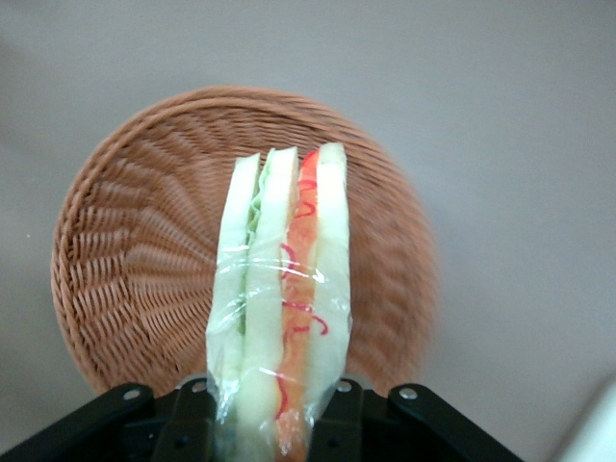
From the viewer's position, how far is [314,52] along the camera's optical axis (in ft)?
0.998

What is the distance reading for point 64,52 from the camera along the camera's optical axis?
31.7 cm

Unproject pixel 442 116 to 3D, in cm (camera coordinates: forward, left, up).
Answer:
(30.3, -10.7, 9.7)

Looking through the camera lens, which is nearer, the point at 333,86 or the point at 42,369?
the point at 333,86

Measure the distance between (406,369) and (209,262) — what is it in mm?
179

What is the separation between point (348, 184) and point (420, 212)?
0.062 m

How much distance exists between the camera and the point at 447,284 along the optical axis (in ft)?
1.042

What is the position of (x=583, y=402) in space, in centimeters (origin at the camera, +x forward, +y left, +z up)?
(32.1, -23.6, -14.4)

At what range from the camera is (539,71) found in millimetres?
295

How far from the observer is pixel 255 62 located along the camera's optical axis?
308mm

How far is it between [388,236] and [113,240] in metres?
0.225

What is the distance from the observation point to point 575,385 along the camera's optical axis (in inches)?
12.60

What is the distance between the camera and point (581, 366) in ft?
1.043

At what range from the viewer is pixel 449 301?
0.319m

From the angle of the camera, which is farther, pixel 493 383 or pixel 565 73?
pixel 493 383

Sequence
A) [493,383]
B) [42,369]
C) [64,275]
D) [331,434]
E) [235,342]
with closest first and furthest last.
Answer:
[331,434] < [235,342] < [64,275] < [493,383] < [42,369]

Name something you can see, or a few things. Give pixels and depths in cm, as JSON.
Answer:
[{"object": "sandwich", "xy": [281, 290], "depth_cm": 12.0}]

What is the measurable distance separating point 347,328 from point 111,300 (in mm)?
265
